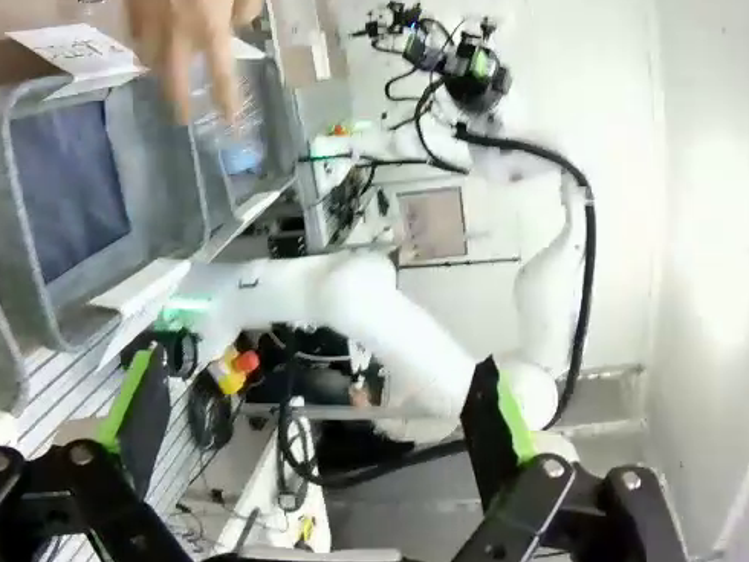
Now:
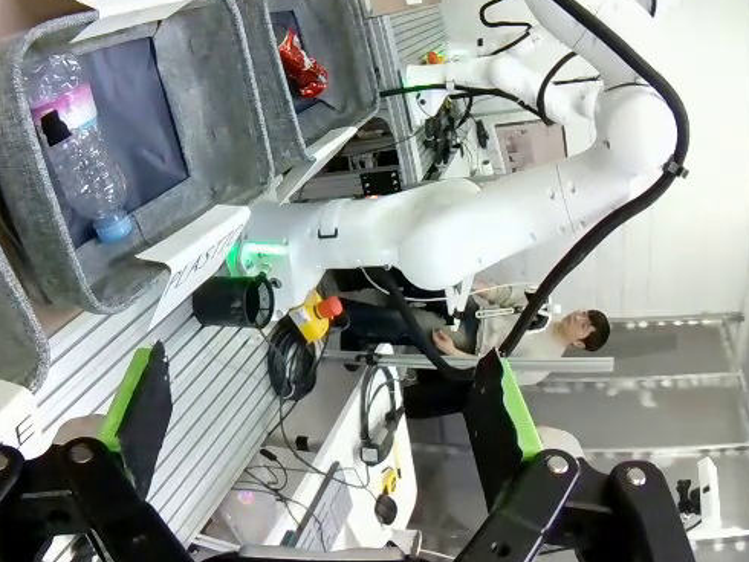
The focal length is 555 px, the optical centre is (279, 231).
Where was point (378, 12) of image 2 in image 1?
[291, 86]
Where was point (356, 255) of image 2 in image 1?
[271, 314]
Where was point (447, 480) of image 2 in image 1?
[353, 532]
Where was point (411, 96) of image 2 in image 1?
[319, 166]
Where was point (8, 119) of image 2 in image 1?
out of view
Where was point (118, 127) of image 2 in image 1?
[70, 182]
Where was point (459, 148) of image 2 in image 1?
[361, 215]
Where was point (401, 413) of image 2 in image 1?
[313, 463]
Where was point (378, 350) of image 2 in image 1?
[291, 403]
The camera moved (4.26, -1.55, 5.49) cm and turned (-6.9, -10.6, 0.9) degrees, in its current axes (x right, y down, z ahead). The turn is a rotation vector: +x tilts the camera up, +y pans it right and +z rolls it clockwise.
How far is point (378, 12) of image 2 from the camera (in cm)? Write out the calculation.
Match in image 1: (291, 86)
Lens distortion: too large to triangulate
Depth by eye: about 169.6 cm
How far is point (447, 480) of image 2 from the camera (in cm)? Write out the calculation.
Match in image 1: (353, 532)
Lens distortion: too large to triangulate
Depth by eye: about 271.7 cm
